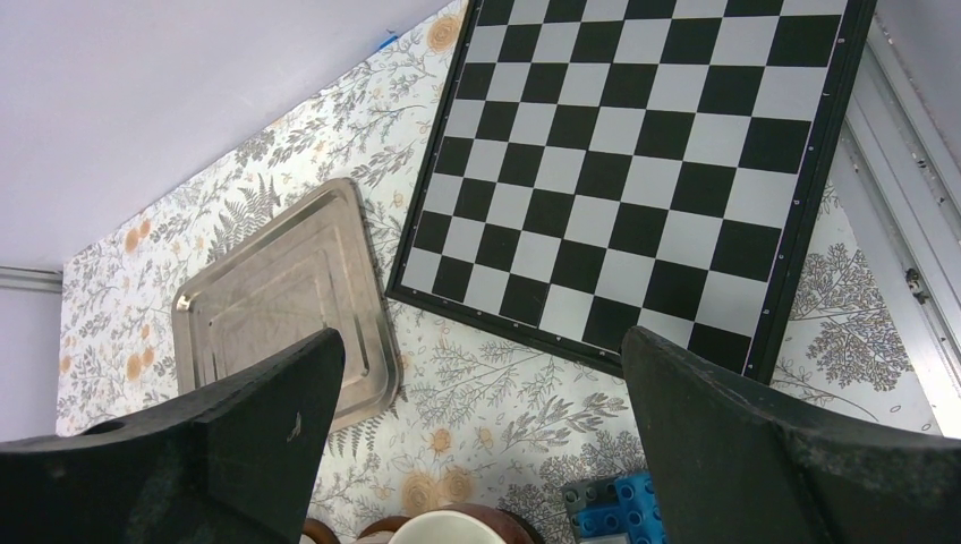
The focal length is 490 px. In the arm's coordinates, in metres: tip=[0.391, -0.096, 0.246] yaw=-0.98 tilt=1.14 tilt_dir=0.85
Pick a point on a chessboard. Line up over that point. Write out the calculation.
Chessboard: at (619, 192)
Where the gripper would land: (652, 358)
Offset right in the image ≈ -0.010 m
Offset up in the image ≈ 0.121 m
Image right, in the arm's axes = (cos(yaw), sin(yaw)) = (cos(-0.98), sin(-0.98)) = (0.557, -0.830)
Image up, in the arm's axes = (-sin(yaw), cos(yaw)) = (0.830, 0.557)
Move = offset right × image right + offset up × image up = -0.010 × (0.557, -0.830) + 0.121 × (0.830, 0.557) = (0.095, 0.076) m
Target = tip + move = (0.391, -0.096) + (0.095, 0.076) = (0.486, -0.020) m
Length of the move = √(0.095² + 0.076²) = 0.122 m
Lined up to begin with (within 0.02 m)? 0.122 ≥ 0.02, so no
